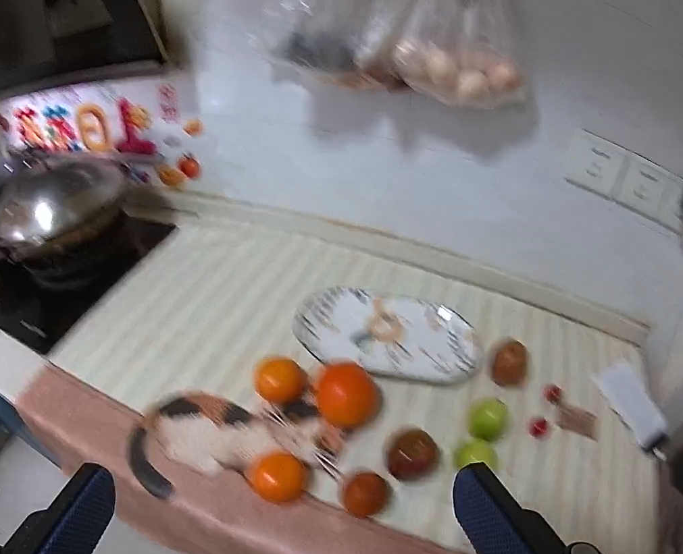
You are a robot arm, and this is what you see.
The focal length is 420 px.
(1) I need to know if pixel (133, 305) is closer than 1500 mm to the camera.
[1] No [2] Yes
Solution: 2
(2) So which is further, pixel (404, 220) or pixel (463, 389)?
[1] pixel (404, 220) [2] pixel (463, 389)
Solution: 1
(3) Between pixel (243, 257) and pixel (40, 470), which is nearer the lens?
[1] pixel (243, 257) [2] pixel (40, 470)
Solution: 1
